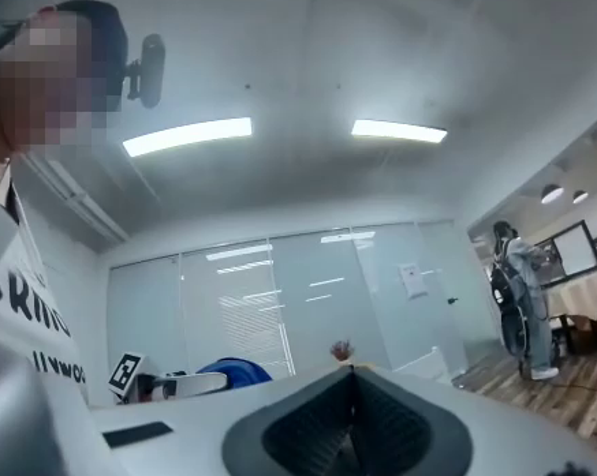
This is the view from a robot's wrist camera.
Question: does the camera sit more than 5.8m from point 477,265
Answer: no

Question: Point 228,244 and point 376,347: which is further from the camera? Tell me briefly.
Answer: Point 228,244 lies farther out.

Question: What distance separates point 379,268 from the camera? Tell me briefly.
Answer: Depth: 2.46m.

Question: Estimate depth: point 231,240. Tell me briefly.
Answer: 2.56m.

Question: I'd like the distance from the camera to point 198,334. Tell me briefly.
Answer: About 2.04m.

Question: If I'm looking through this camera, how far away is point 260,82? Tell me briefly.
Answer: The camera is 2.22m from point 260,82.

